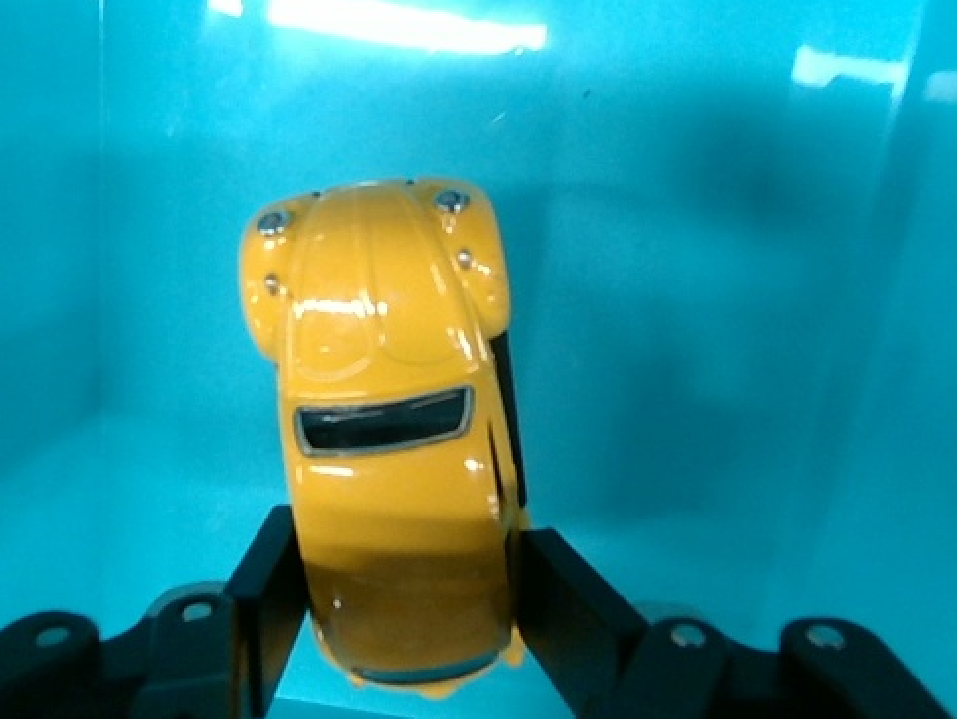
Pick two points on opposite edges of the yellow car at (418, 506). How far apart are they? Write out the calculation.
Actual size ≈ 9.3 cm
Edges: (354, 186), (453, 680)
Size in pixels = √((453 − 354)² + (680 − 186)²) = 504 px
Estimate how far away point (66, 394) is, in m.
0.223
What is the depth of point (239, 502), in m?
0.251
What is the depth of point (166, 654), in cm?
10.6
